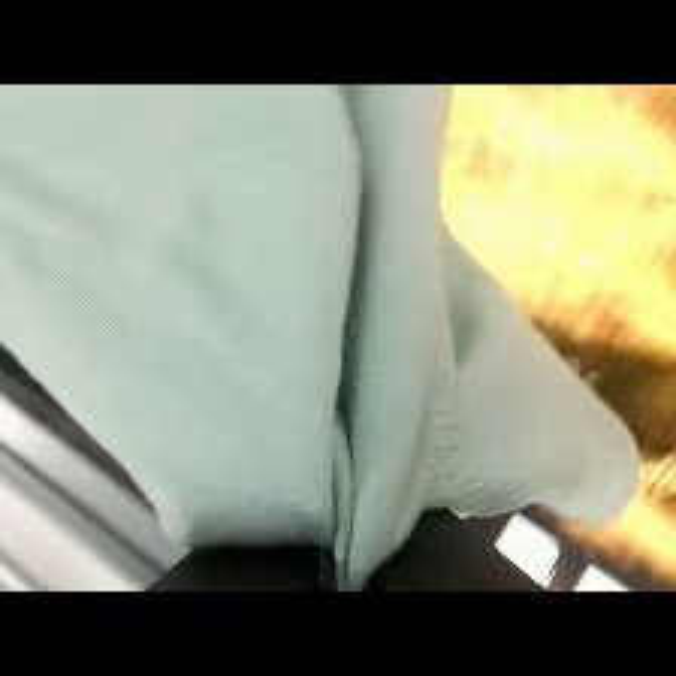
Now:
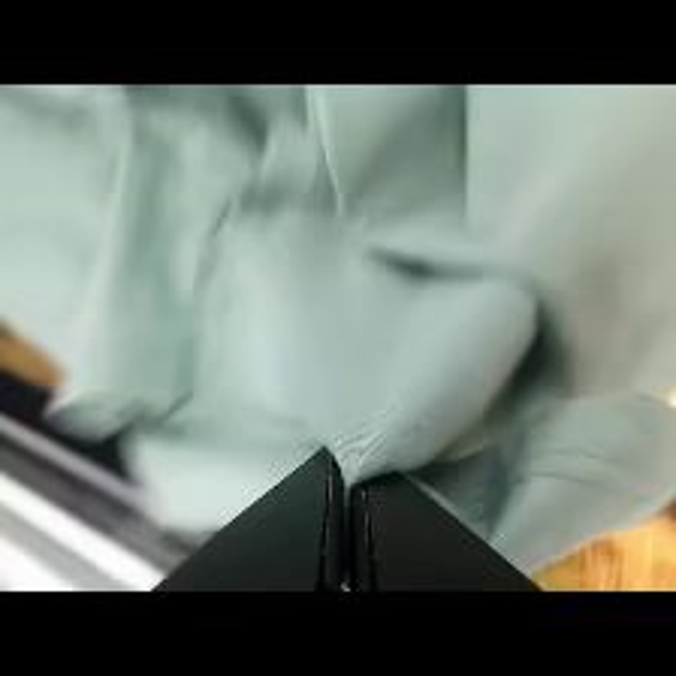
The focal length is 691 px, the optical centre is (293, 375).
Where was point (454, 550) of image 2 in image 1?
on the gripper
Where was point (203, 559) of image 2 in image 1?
on the gripper
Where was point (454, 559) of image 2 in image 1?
on the gripper
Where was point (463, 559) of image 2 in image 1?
on the gripper
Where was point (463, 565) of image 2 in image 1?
on the gripper
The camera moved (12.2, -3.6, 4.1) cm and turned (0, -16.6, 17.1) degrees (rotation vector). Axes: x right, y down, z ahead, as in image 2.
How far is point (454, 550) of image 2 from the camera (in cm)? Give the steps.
Same point in image 1: it moves with the camera, so can't triangulate
Estimated depth ≈ 11.4 cm
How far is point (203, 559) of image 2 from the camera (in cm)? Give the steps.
Same point in image 1: it moves with the camera, so can't triangulate
Estimated depth ≈ 11.2 cm
